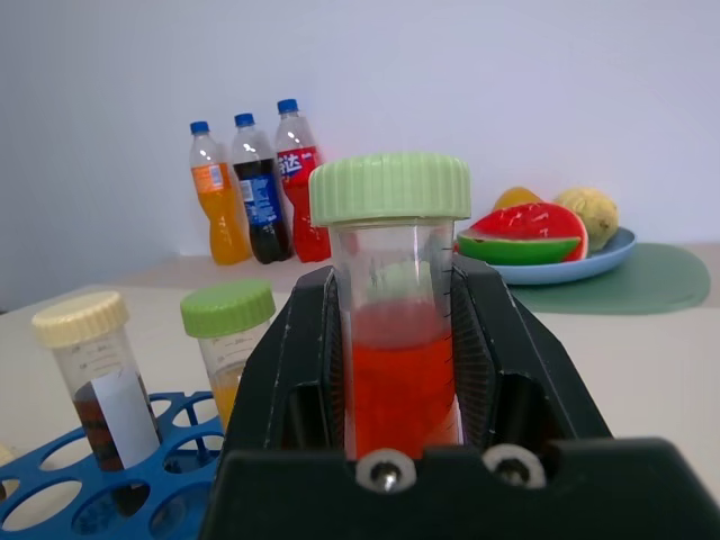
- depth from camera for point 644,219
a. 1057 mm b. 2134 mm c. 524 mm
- c
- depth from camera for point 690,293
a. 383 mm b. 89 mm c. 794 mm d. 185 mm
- a
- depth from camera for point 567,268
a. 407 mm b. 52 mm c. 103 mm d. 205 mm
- a
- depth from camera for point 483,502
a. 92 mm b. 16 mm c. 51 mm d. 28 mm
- c
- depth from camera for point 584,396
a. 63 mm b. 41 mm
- a
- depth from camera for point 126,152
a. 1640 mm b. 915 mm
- b
